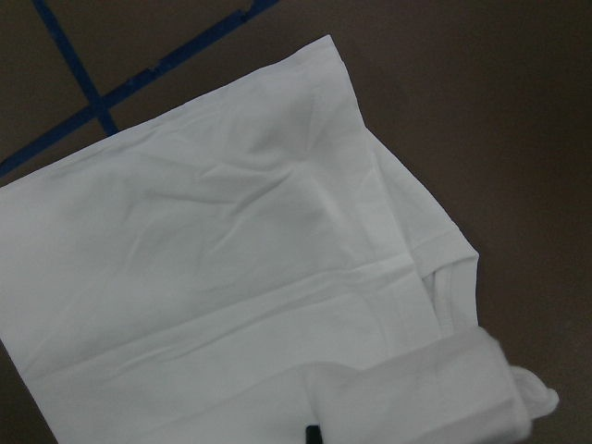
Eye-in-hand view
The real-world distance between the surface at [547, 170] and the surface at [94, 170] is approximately 31.6 cm.
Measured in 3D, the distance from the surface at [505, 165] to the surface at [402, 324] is 12.8 cm.
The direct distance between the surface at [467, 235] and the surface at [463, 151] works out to 5.7 cm.
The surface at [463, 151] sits 28.6 cm from the camera.
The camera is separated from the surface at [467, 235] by 29.1 cm.
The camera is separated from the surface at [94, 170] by 31.7 cm.
